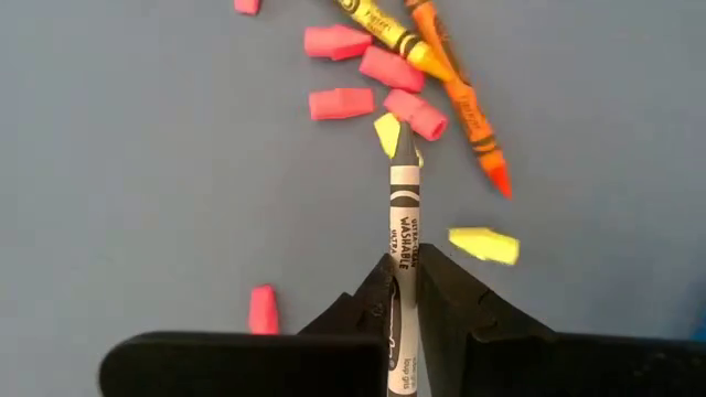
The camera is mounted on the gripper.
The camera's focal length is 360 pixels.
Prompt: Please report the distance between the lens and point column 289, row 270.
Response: I'd say 0.151 meters.

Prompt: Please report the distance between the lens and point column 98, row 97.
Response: I'd say 0.155 meters.

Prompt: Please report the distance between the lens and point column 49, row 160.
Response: I'd say 0.161 meters.

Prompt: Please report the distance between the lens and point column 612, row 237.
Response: I'd say 0.135 meters.

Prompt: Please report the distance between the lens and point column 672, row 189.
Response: I'd say 0.131 meters.

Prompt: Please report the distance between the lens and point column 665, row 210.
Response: I'd say 0.132 meters.

